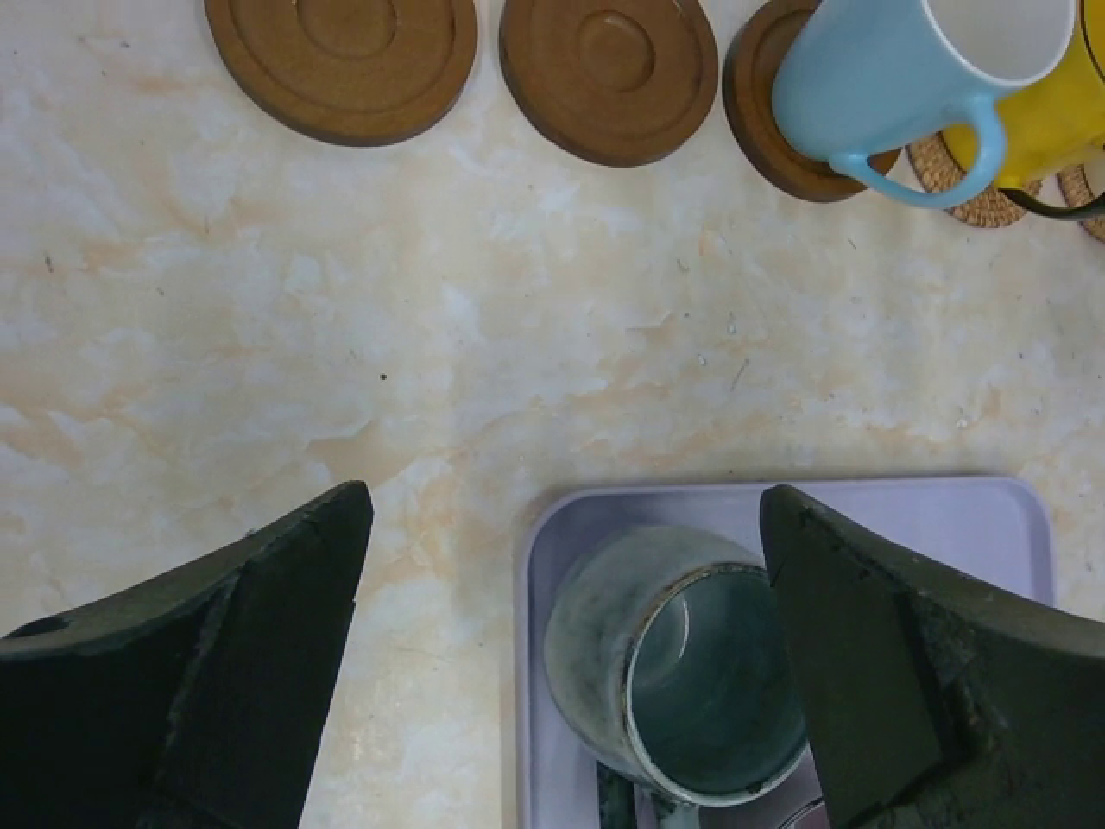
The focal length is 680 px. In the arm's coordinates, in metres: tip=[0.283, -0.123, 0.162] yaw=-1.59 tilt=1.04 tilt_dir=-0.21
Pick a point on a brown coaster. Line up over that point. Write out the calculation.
Brown coaster: at (363, 73)
Spot straight below the gripper: (463, 506)
Gap right in the picture ≈ -0.048 m
Gap up in the picture ≈ 0.180 m
Picture right, in the arm's axes = (cos(yaw), sin(yaw)) = (cos(-1.59), sin(-1.59)) = (-0.019, -1.000)
Picture up, in the arm's axes = (-sin(yaw), cos(yaw)) = (1.000, -0.019)
Move = gap right × picture right + gap up × picture up = -0.048 × (-0.019, -1.000) + 0.180 × (1.000, -0.019) = (0.181, 0.045) m
Target = tip + move = (0.283, -0.123) + (0.181, 0.045) = (0.464, -0.078) m
Length of the move = √(0.181² + 0.045²) = 0.187 m
Lined up before the move (within 0.02 m)? 0.187 ≥ 0.02, so no
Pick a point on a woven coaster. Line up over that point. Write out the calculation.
Woven coaster: at (938, 171)
Spot straight below the gripper: (463, 506)
Gap right in the picture ≈ 0.264 m
Gap up in the picture ≈ 0.187 m
Picture right, in the arm's axes = (cos(yaw), sin(yaw)) = (cos(-1.59), sin(-1.59)) = (-0.019, -1.000)
Picture up, in the arm's axes = (-sin(yaw), cos(yaw)) = (1.000, -0.019)
Move = gap right × picture right + gap up × picture up = 0.264 × (-0.019, -1.000) + 0.187 × (1.000, -0.019) = (0.182, -0.268) m
Target = tip + move = (0.283, -0.123) + (0.182, -0.268) = (0.465, -0.391) m
Length of the move = √(0.182² + (-0.268)²) = 0.324 m
Lined up before the move (within 0.02 m)? 0.324 ≥ 0.02, so no
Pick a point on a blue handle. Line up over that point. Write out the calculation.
Blue handle: at (979, 113)
Spot straight below the gripper: (463, 506)
Gap right in the picture ≈ 0.181 m
Gap up in the picture ≈ 0.150 m
Picture right, in the arm's axes = (cos(yaw), sin(yaw)) = (cos(-1.59), sin(-1.59)) = (-0.019, -1.000)
Picture up, in the arm's axes = (-sin(yaw), cos(yaw)) = (1.000, -0.019)
Move = gap right × picture right + gap up × picture up = 0.181 × (-0.019, -1.000) + 0.150 × (1.000, -0.019) = (0.147, -0.184) m
Target = tip + move = (0.283, -0.123) + (0.147, -0.184) = (0.430, -0.307) m
Length of the move = √(0.147² + (-0.184)²) = 0.236 m
Lined up before the move (within 0.02 m)? 0.236 ≥ 0.02, so no
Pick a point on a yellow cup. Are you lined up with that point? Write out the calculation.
Yellow cup: at (1054, 120)
Spot straight below the gripper: (463, 506)
Gap right in the picture ≈ 0.272 m
Gap up in the picture ≈ 0.184 m
Picture right, in the arm's axes = (cos(yaw), sin(yaw)) = (cos(-1.59), sin(-1.59)) = (-0.019, -1.000)
Picture up, in the arm's axes = (-sin(yaw), cos(yaw)) = (1.000, -0.019)
Move = gap right × picture right + gap up × picture up = 0.272 × (-0.019, -1.000) + 0.184 × (1.000, -0.019) = (0.179, -0.275) m
Target = tip + move = (0.283, -0.123) + (0.179, -0.275) = (0.462, -0.398) m
Length of the move = √(0.179² + (-0.275)²) = 0.328 m
Lined up (within 0.02 m)? 0.328 ≥ 0.02, so no
